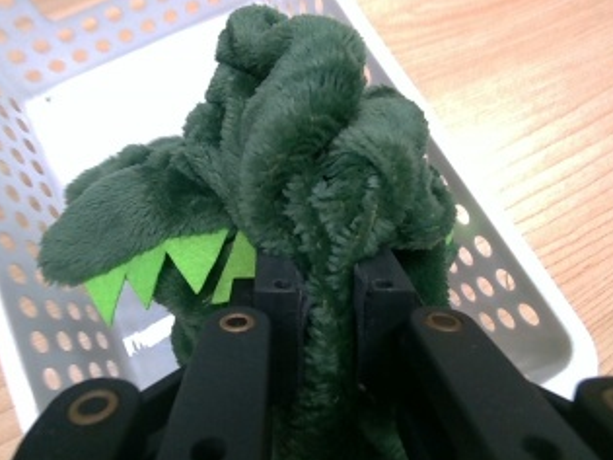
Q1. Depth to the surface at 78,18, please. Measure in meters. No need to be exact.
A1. It's roughly 0.21 m from the lens.

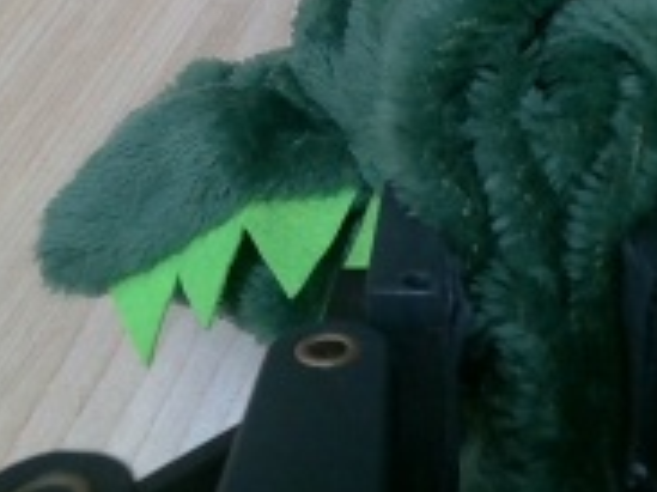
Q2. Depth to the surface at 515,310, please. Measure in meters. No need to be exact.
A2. It's roughly 0.09 m from the lens.

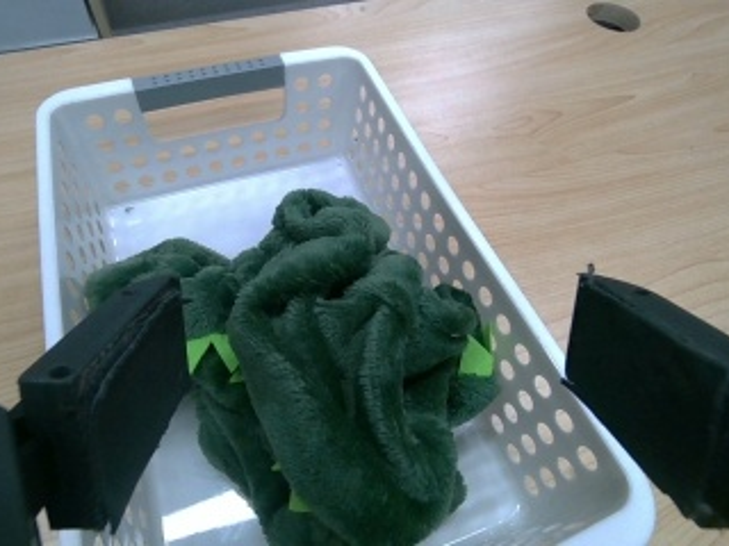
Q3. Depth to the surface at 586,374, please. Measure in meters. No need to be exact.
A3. It's roughly 0.09 m from the lens.

